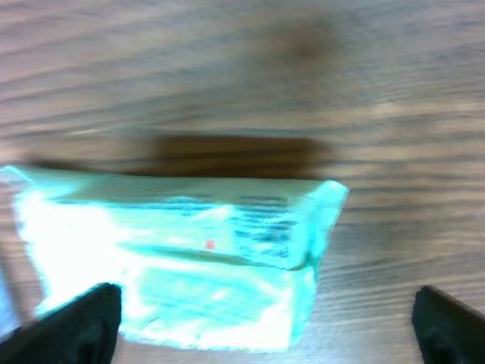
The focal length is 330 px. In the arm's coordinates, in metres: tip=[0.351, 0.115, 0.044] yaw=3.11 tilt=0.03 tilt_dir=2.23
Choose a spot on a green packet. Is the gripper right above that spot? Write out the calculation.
Green packet: pixel (209, 244)
Where the gripper would land: (267, 256)
Offset right in the image ≈ -0.020 m
Offset up in the image ≈ 0.002 m
Image right, in the arm's axes = (cos(yaw), sin(yaw)) = (cos(3.11), sin(3.11)) = (-1.000, 0.032)
Image up, in the arm's axes = (-sin(yaw), cos(yaw)) = (-0.032, -1.000)
Move = offset right × image right + offset up × image up = -0.020 × (-1.000, 0.032) + 0.002 × (-0.032, -1.000) = (0.020, -0.003) m
Goal = tip + move = (0.351, 0.115) + (0.020, -0.003) = (0.371, 0.112) m
Length of the move = √(0.020² + (-0.003)²) = 0.02022 m
Lined up (within 0.02 m)? 0.02022 ≥ 0.02, so no
